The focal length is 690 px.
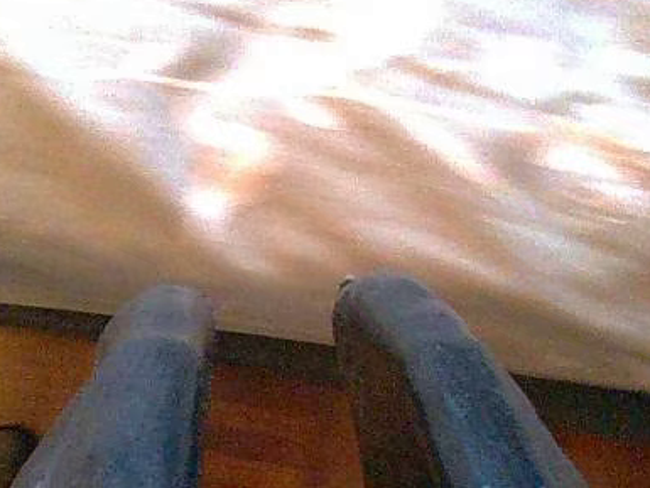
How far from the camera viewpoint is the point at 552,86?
27.7 centimetres

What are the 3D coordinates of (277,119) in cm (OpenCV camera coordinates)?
(-1.9, -4.9, 26.8)

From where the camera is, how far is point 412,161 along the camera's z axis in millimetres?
274

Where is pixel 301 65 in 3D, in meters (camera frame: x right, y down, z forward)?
(-0.010, -0.070, 0.268)

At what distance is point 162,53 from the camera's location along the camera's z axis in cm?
26.1

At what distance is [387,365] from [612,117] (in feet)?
0.772

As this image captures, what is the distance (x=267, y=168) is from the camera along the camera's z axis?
0.271 metres

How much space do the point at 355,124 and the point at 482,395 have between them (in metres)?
0.212

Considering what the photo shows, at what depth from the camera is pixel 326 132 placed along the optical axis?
270 millimetres

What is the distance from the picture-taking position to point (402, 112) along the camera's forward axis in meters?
0.271

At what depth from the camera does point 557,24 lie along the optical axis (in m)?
0.280

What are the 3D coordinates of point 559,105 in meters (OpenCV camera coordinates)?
(0.091, -0.054, 0.277)

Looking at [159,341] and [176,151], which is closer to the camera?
[159,341]

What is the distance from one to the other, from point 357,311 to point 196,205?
193 millimetres

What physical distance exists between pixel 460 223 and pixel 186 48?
0.129 metres

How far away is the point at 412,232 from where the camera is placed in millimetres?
281

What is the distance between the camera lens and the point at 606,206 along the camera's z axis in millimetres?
276

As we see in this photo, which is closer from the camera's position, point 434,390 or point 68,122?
point 434,390

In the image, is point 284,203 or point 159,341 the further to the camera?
point 284,203

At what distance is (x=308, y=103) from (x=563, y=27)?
10.6 centimetres
